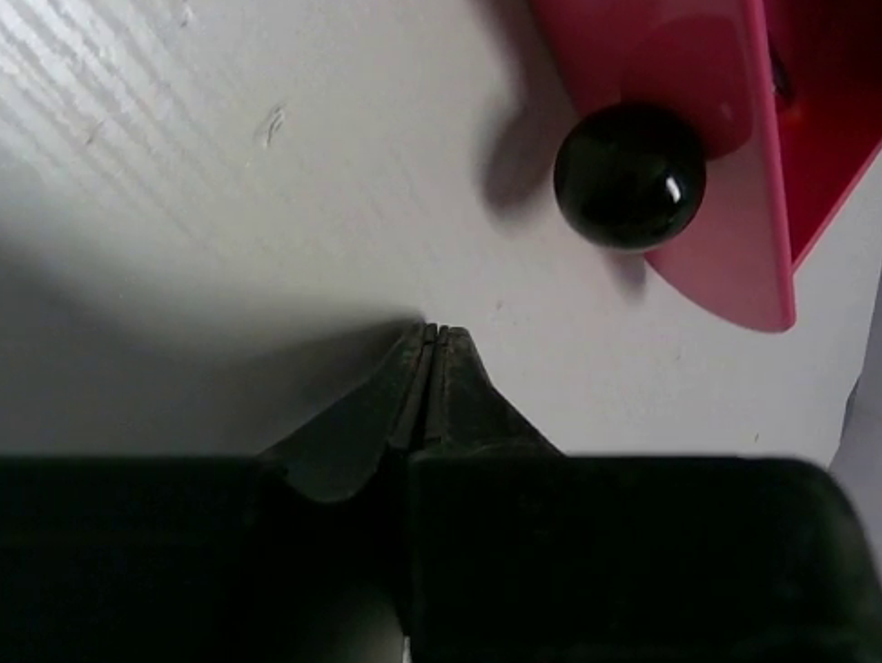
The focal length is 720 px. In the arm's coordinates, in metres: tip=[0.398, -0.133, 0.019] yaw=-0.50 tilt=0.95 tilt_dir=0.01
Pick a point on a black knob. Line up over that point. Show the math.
Black knob: pixel (630, 164)
Spot straight below the gripper: (417, 332)
Gap right in the image ≈ 0.027 m
Gap up in the image ≈ 0.038 m
Image right, in the arm's axes = (cos(yaw), sin(yaw)) = (cos(-0.50), sin(-0.50)) = (0.878, -0.479)
Image up, in the arm's axes = (-sin(yaw), cos(yaw)) = (0.479, 0.878)
Move = gap right * image right + gap up * image up = 0.027 * (0.878, -0.479) + 0.038 * (0.479, 0.878) = (0.042, 0.020) m
New position = tip + move = (0.398, -0.133) + (0.042, 0.020) = (0.440, -0.113) m
Distance to move = sqrt(0.042^2 + 0.020^2) = 0.047 m
Lined up before the move (within 0.02 m)? 0.047 >= 0.02, so no
